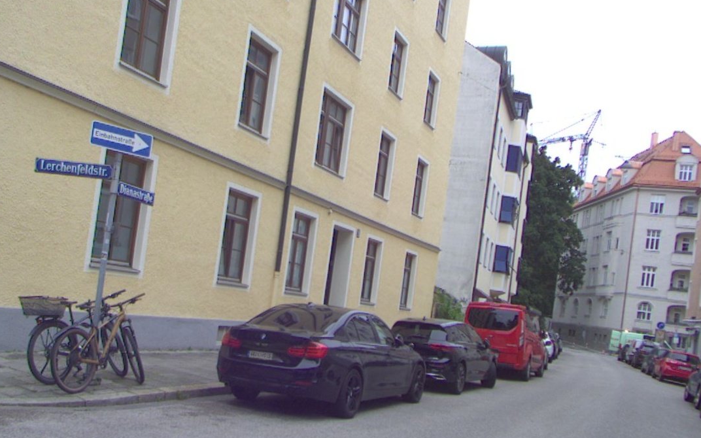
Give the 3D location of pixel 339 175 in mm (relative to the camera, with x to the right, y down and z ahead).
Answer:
(-368, -1152, 18381)

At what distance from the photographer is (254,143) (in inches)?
567

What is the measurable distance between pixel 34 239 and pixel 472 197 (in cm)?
3012

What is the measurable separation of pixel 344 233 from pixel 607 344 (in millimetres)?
65726

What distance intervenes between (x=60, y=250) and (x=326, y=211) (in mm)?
8855

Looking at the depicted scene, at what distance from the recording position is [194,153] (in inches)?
494

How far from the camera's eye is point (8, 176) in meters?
8.93

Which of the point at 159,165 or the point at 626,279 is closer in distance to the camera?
the point at 159,165

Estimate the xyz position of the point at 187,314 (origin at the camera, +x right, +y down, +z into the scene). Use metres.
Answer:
(-3.30, 1.83, 12.65)

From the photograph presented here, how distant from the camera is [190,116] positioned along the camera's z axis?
1246cm

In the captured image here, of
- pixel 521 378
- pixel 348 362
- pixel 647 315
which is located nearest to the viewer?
pixel 348 362

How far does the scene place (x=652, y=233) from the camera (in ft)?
247

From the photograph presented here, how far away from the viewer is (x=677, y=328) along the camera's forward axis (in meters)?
69.6

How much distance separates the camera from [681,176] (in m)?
75.8

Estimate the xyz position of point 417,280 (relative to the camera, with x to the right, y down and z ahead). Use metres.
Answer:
(2.50, 2.27, 24.86)

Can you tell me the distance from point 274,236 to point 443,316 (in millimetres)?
14239

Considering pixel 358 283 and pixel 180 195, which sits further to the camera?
pixel 358 283

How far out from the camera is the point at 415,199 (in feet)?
80.3

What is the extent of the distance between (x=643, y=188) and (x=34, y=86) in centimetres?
7606

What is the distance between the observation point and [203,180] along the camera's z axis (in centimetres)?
1292

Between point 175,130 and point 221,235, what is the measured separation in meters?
2.48

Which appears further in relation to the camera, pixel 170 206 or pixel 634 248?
pixel 634 248

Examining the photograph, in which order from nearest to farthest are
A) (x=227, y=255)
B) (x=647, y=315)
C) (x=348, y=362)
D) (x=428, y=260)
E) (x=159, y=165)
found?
(x=348, y=362), (x=159, y=165), (x=227, y=255), (x=428, y=260), (x=647, y=315)
